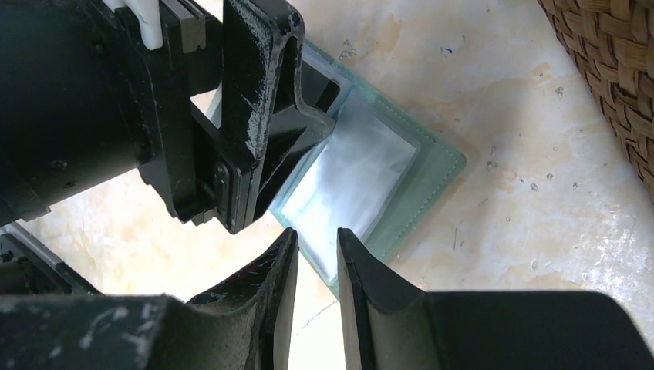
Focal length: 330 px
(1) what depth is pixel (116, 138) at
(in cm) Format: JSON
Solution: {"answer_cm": 9.7}
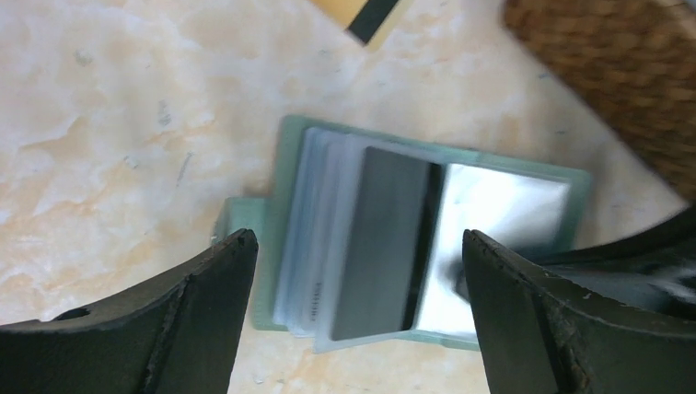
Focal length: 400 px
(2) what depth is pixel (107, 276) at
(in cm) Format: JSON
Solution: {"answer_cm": 17.9}
